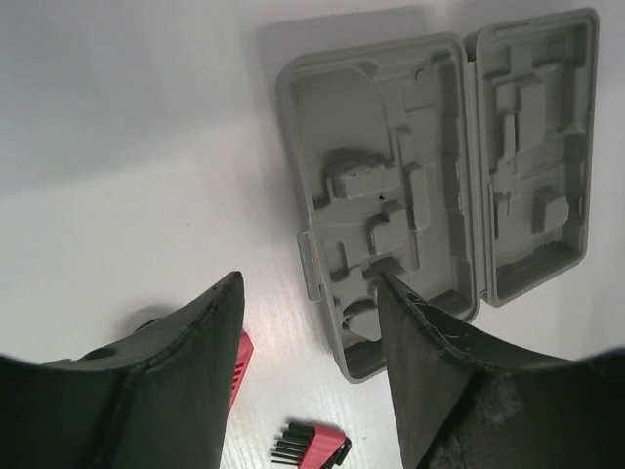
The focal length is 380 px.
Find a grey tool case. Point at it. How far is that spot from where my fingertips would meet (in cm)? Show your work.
Where the fingertips would meet: at (309, 282), depth ≈ 14.9 cm
Grey tool case: at (439, 150), depth ≈ 25.5 cm
Ahead = object depth - fingertip depth = 25.5 - 14.9 = 10.6 cm
Right of the fingertips ≈ 8.6 cm
Down from the fingertips ≈ -7.5 cm
Distance = sqrt(ahead^2 + right^2 + down^2) = sqrt(10.6^2 + 8.6^2 + (-7.5)^2) = 15.6 cm
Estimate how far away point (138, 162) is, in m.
0.19
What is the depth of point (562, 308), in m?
0.38
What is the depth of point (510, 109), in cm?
26.7
